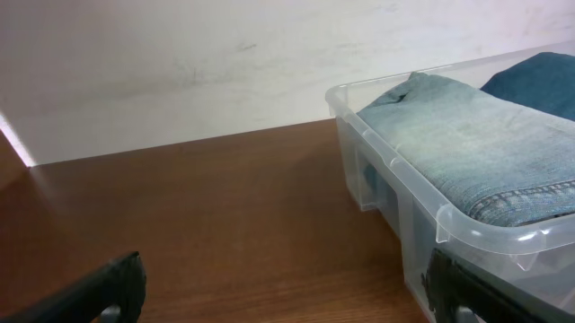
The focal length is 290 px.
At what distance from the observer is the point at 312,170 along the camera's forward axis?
1.516ft

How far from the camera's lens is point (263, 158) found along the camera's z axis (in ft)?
1.707

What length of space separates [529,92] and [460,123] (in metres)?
0.116

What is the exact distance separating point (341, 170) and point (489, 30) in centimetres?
41.6

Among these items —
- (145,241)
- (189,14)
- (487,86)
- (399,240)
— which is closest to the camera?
(399,240)

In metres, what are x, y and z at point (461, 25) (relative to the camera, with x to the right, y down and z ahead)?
(0.326, -0.259, 0.545)

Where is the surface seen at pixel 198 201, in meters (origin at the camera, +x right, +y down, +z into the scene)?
(-0.135, 0.058, 0.435)

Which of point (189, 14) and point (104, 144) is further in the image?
point (104, 144)

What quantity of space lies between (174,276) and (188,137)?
1.213ft

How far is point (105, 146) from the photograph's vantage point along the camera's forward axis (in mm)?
627

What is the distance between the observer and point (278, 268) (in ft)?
1.011

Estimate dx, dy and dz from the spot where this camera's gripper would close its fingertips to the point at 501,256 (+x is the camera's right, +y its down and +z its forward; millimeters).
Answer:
(105, 12, 46)

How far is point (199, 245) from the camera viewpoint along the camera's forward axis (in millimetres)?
356

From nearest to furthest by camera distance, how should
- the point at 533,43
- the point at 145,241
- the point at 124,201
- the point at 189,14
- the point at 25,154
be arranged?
the point at 145,241, the point at 124,201, the point at 189,14, the point at 533,43, the point at 25,154

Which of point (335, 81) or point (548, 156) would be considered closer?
point (548, 156)

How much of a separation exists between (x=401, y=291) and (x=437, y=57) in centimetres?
48.7

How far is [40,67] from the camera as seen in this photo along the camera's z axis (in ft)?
1.784

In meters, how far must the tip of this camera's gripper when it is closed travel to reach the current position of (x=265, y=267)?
0.231

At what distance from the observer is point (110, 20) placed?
51.2cm

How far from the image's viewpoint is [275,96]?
1.949 ft

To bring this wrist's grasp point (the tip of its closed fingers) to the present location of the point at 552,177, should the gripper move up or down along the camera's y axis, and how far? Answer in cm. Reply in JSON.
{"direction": "up", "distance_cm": 2.5}

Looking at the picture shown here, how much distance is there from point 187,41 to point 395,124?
1.401 ft

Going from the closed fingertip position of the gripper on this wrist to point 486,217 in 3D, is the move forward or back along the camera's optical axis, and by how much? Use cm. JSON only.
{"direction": "forward", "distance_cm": 6.5}

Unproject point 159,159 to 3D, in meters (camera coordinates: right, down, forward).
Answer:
(-0.257, -0.007, 0.580)

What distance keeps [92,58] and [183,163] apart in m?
0.261

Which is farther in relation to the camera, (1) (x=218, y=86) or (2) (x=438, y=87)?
(1) (x=218, y=86)

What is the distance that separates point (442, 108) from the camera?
0.961 feet
